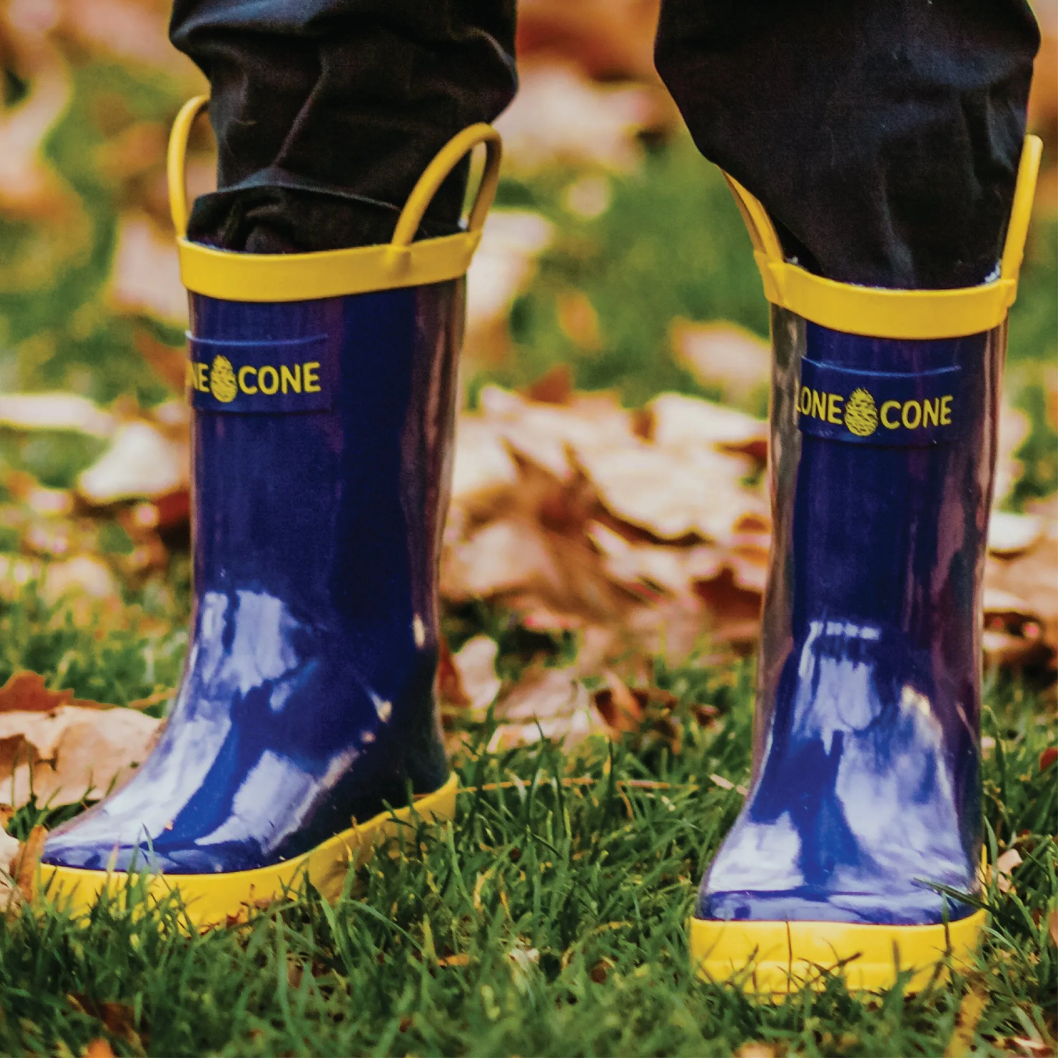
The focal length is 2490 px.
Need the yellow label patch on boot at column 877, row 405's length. Somewhere around 0.045 m.
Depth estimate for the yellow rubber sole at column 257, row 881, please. 0.706 m or so.
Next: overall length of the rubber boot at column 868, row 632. I'd say 0.241 m.
